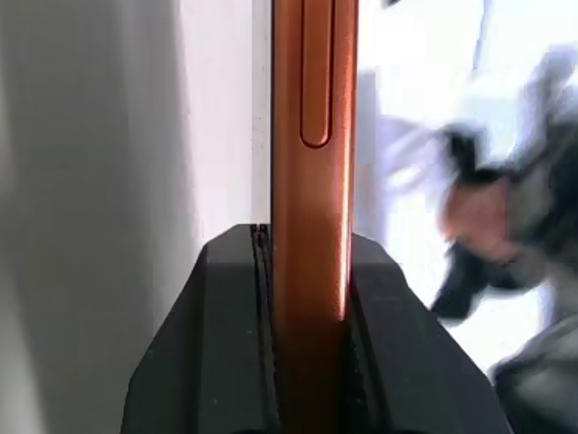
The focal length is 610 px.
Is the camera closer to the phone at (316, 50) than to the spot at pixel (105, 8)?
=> Yes.
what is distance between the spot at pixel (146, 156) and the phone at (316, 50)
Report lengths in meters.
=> Somewhere around 0.079 m.
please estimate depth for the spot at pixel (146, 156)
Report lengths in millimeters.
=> About 135 mm.
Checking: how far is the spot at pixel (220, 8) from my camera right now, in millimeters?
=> I'd say 194 mm.
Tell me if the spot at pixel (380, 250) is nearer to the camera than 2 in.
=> No.
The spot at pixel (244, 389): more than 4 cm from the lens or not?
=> Yes.
